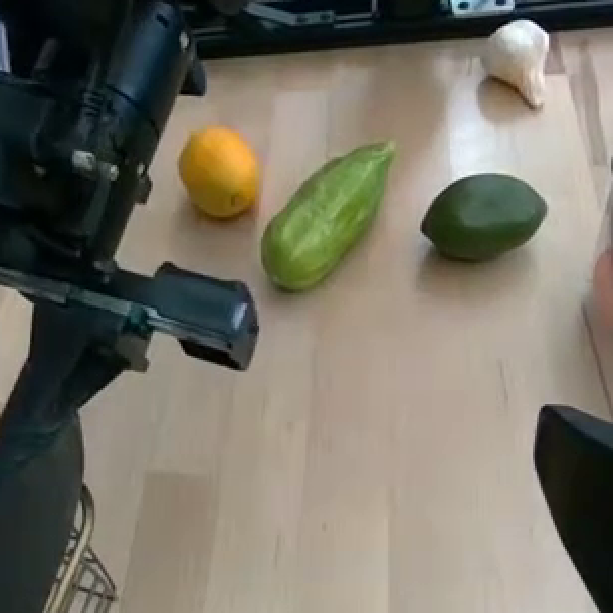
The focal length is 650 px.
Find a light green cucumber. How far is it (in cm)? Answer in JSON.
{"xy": [330, 214], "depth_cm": 42.5}
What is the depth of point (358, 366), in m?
0.406
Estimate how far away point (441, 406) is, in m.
0.382
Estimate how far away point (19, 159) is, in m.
0.192
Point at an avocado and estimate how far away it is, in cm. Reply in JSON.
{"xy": [481, 214], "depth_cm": 40.0}
